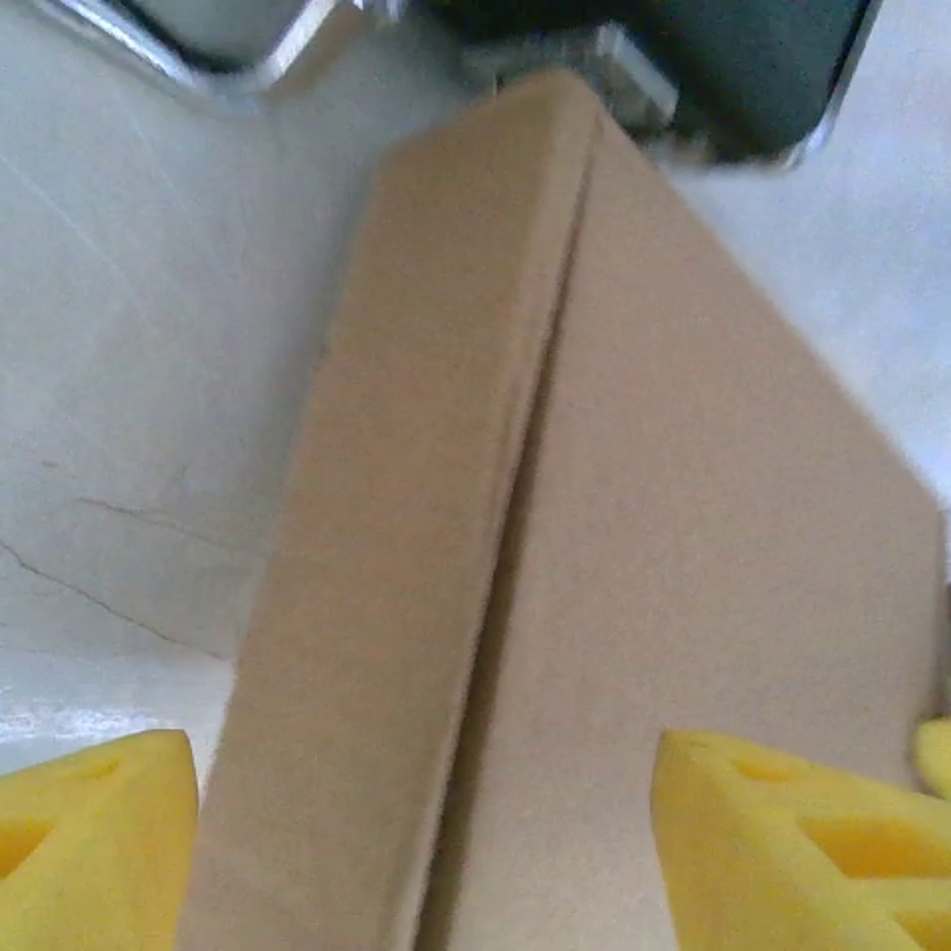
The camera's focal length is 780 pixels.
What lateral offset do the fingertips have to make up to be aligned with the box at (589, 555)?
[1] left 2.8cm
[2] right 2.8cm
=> [2] right 2.8cm
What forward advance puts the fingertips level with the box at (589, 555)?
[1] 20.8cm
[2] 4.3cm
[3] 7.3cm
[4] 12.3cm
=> [2] 4.3cm
